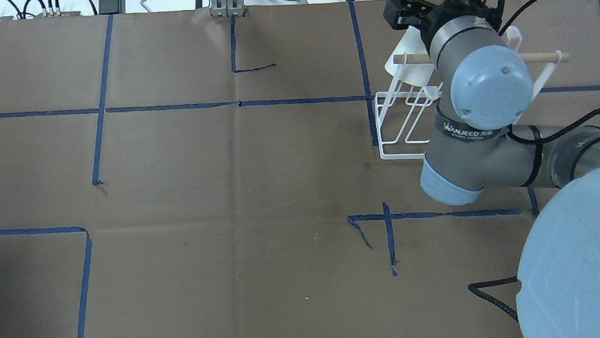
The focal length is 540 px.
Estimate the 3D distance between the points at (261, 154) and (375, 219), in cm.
22.4
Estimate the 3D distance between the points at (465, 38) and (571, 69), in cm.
53.0
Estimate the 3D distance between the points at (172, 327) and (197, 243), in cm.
14.2
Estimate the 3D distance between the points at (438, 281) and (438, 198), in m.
0.210
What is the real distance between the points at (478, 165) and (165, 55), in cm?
64.1
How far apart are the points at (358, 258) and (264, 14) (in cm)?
53.7
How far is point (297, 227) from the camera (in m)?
0.873
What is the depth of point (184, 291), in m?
0.839
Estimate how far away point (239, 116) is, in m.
0.974
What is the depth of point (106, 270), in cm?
86.6
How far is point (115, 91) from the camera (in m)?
1.004
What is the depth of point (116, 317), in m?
0.831
